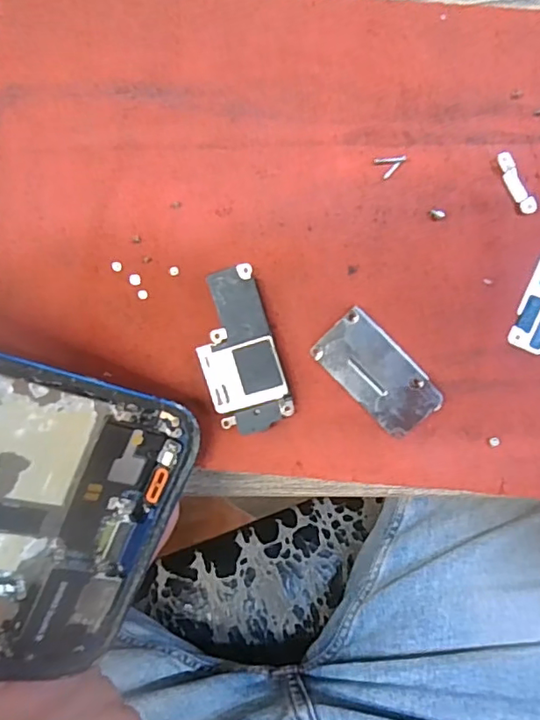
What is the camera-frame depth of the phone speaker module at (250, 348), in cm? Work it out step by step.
Edge pixels: (212, 273), (261, 432)
Real size across the line of sight ≈ 4.0 cm
Size in the image = √((261 - 212)² + (432 - 273)²) = 166 px
Focal length ≈ 550 px
Distance = focal length × real size / size in the image = 550 × 4.0 / 166 = 13.3 cm
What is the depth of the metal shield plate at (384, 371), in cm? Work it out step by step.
Edge pixels: (330, 327), (423, 420)
Real size across the line of sight ≈ 3.1 cm
Size in the image = √((423 - 330)² + (420 - 327)²) = 132 px
Distance = focal length × real size / size in the image = 550 × 3.1 / 132 = 12.9 cm
